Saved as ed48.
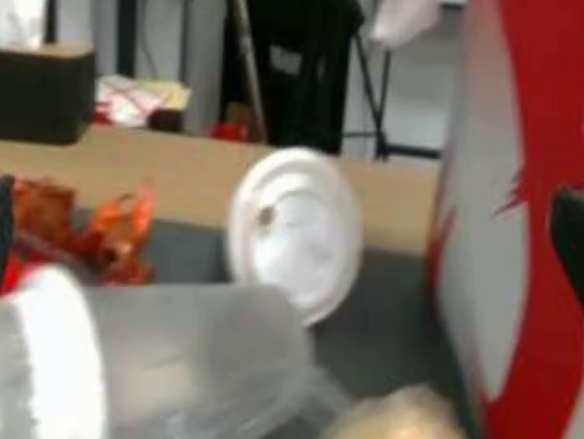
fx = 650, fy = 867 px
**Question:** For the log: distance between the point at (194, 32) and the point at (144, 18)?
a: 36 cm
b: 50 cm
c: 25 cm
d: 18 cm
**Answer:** c

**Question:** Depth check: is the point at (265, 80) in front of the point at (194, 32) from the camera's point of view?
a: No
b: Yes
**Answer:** a

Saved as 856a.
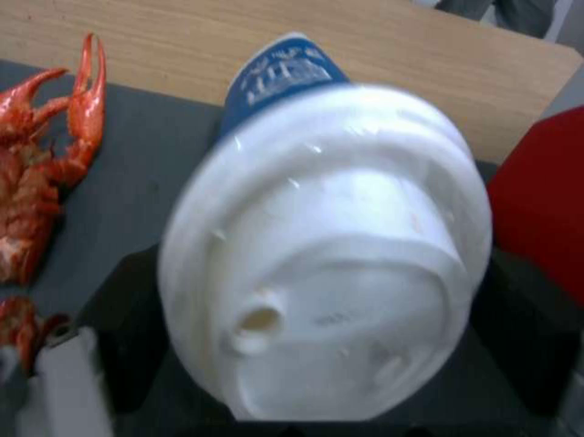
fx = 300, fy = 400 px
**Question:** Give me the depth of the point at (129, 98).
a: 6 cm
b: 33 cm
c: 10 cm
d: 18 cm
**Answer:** d

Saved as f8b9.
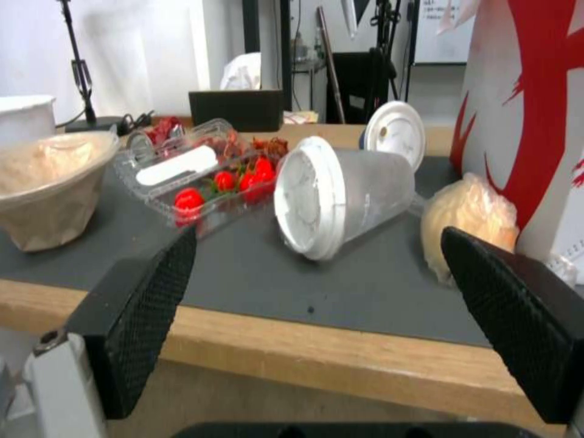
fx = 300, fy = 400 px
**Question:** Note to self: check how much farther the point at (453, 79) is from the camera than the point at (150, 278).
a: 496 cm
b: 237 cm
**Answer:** b

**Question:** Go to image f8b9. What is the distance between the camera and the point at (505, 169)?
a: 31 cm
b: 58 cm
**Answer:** a

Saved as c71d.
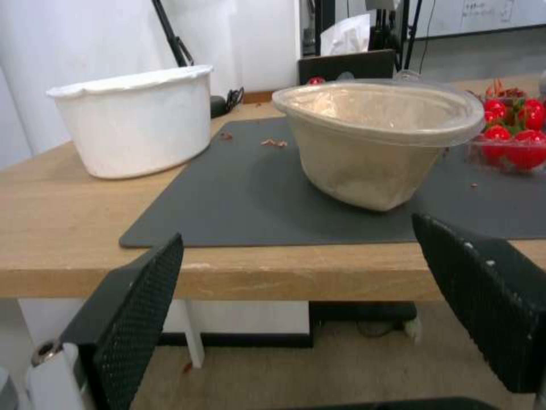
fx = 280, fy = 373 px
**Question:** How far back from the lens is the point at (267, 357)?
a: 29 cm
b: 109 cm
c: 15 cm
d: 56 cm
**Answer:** b

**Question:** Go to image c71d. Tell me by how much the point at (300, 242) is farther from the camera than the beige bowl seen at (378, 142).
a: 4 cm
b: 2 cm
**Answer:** a

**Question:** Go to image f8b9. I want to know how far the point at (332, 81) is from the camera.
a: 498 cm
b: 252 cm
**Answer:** b

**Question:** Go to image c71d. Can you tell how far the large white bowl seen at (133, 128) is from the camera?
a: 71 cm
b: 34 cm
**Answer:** b

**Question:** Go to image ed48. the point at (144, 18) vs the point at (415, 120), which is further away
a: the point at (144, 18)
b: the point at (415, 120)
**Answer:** b

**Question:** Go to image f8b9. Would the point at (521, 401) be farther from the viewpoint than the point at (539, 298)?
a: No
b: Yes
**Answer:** b

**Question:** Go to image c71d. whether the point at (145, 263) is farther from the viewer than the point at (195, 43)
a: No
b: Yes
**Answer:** a

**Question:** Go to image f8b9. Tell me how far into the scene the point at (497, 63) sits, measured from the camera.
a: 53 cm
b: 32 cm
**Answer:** b

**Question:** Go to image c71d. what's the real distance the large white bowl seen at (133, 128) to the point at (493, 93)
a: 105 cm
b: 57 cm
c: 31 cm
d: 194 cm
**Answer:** b

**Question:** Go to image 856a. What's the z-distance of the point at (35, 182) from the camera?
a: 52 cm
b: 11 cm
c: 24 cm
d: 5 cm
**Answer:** b

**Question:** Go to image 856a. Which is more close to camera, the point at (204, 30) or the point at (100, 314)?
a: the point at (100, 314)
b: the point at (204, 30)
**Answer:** a

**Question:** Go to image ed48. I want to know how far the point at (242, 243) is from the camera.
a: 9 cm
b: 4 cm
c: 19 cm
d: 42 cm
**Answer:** d

